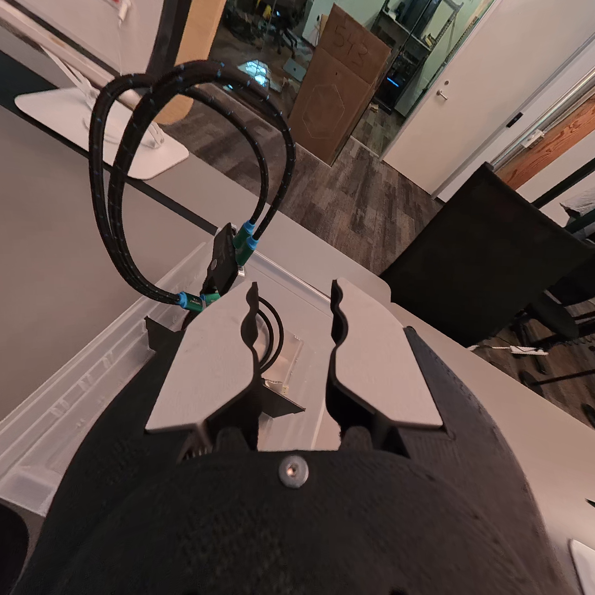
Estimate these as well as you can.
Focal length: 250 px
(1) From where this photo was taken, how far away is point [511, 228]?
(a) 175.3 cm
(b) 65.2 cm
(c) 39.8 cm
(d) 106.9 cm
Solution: b
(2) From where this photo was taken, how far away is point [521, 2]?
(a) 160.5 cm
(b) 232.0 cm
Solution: b
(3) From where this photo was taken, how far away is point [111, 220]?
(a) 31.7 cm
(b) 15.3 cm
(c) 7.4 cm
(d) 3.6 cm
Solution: b
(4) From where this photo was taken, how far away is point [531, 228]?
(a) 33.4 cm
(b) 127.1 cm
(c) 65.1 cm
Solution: c
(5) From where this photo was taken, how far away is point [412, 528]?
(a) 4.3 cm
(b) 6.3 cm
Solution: a
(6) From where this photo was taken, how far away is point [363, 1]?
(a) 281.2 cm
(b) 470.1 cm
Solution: b
